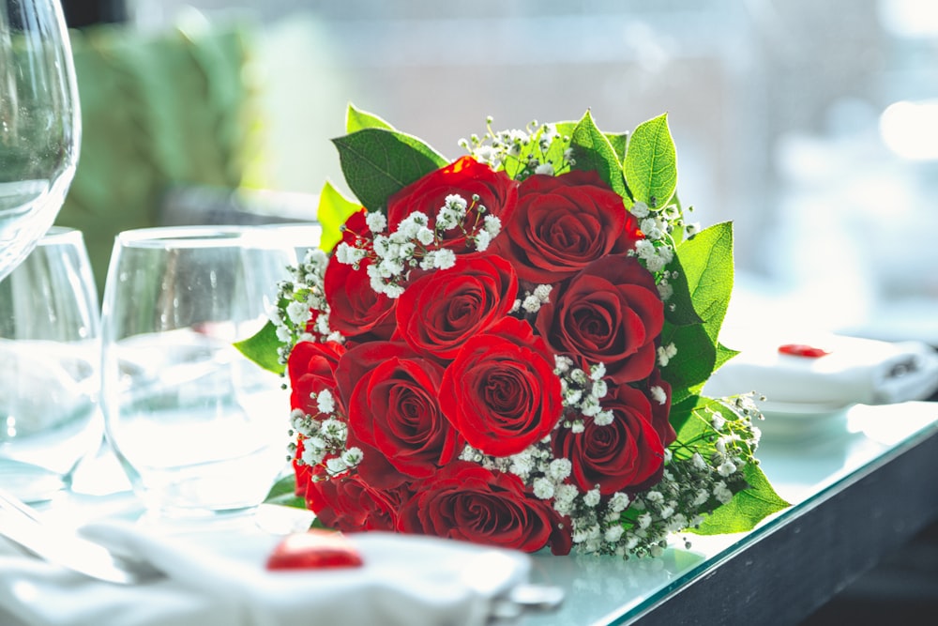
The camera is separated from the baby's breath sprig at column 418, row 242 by 71.5 centimeters.
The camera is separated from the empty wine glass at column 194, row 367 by 75.6 centimeters.
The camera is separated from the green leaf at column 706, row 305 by 73.4 centimeters.
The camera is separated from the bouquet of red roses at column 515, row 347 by 68.7 centimeters.
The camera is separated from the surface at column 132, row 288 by 75.5 centimeters.
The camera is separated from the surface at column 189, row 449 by 75.3 centimeters.
